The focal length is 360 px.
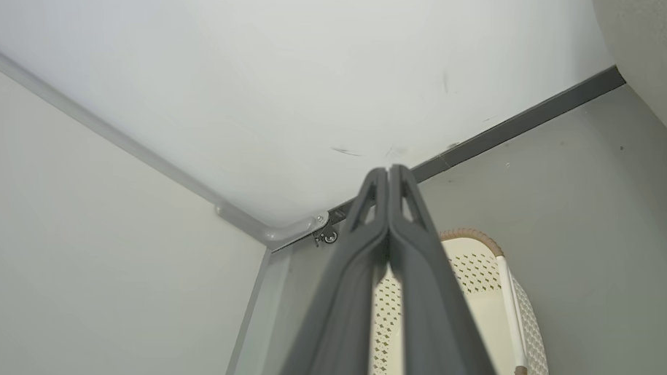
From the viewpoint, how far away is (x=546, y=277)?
1.556 ft

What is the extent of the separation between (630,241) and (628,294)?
7.2 centimetres

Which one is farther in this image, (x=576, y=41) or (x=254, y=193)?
(x=254, y=193)

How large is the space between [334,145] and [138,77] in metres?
0.372

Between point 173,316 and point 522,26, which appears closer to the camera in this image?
point 522,26

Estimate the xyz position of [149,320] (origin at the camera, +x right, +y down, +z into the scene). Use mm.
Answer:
(-343, 248, 694)

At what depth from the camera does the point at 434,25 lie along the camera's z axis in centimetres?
52.3

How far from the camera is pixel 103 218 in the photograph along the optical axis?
71.1cm

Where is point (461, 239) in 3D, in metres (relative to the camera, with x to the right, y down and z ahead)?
(0.161, 0.064, 0.435)

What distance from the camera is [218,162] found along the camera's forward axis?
0.801 meters

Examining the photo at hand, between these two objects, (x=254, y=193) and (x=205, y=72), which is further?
(x=254, y=193)

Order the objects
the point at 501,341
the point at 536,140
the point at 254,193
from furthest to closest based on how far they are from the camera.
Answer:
the point at 254,193 → the point at 536,140 → the point at 501,341

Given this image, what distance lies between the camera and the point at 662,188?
1.377ft

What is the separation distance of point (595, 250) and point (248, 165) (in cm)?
65.2

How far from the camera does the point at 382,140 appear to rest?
69.4 centimetres

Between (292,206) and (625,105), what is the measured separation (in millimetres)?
687

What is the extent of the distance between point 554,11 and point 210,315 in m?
0.830

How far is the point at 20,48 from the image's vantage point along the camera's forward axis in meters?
0.672

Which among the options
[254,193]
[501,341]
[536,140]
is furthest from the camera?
[254,193]

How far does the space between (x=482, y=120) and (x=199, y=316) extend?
68.4 centimetres

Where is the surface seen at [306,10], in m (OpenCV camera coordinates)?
(-0.040, -0.265, 0.539)

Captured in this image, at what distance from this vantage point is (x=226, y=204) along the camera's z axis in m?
0.892

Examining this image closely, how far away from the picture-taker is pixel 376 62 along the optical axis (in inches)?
22.81
